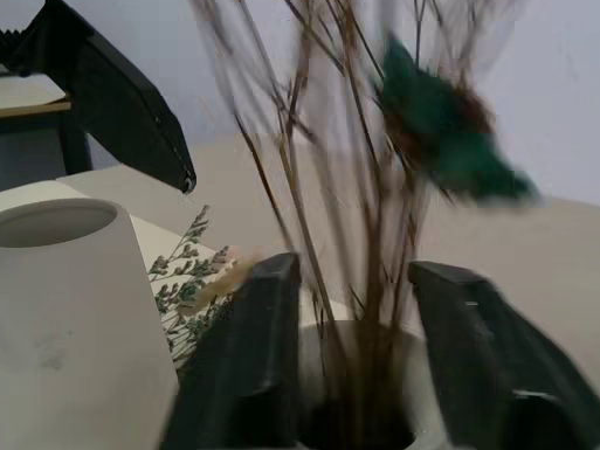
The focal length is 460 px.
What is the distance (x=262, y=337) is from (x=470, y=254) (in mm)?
422

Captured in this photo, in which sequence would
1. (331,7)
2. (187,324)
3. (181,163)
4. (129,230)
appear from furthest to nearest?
(187,324), (129,230), (181,163), (331,7)

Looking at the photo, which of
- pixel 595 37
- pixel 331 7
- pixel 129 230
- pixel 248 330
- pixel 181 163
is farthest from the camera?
pixel 595 37

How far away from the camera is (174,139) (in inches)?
5.34

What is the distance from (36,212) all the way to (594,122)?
565 mm

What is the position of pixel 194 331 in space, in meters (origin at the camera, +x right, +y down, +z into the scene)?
(-0.070, 0.071, 0.311)

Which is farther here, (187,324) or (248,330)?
(187,324)

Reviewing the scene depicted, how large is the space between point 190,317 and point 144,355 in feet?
0.404

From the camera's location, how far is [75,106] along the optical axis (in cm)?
15.1

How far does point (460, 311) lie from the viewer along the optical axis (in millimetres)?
75

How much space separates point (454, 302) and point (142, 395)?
159 mm

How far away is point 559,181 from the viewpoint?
558 millimetres

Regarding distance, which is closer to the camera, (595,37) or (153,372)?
(153,372)

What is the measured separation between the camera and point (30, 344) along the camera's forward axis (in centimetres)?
16.4

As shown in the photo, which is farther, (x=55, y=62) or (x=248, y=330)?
(x=55, y=62)

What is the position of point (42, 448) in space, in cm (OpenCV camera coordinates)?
(-9.9, 8.6, 17.9)

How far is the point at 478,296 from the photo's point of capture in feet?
0.259

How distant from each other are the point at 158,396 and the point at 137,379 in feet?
0.056

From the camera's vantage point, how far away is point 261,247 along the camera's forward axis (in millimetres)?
451

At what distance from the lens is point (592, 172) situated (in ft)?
1.746

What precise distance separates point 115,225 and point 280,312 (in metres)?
0.130

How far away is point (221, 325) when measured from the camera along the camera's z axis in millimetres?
72

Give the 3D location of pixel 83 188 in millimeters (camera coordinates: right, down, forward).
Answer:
(-305, -51, 662)
